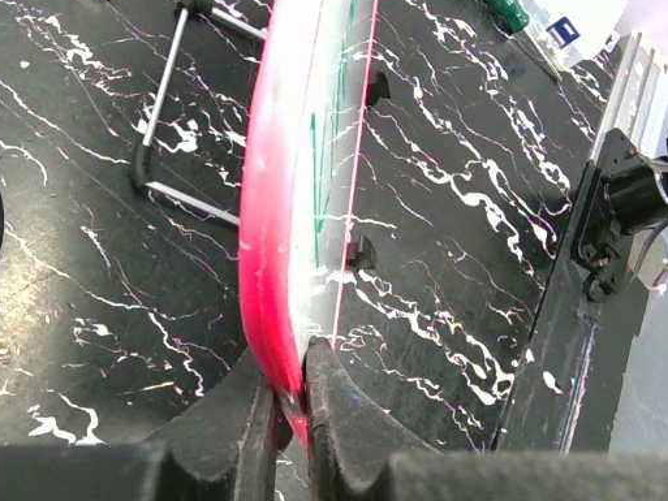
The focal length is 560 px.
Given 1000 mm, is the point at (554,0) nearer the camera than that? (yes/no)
Yes
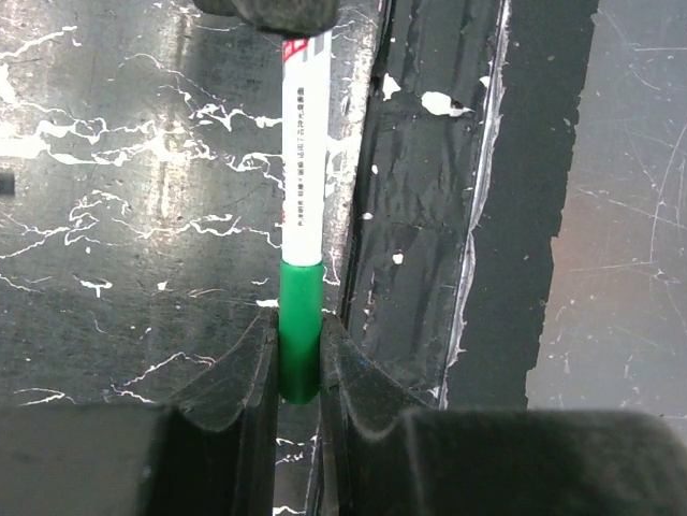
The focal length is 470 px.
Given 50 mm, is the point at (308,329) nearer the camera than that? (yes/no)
No
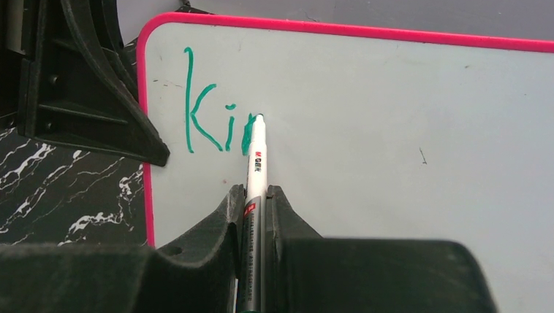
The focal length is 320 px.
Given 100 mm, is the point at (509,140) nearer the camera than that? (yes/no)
No
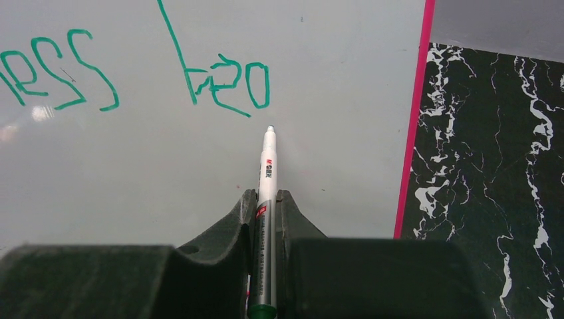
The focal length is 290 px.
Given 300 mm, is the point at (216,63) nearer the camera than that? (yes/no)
Yes
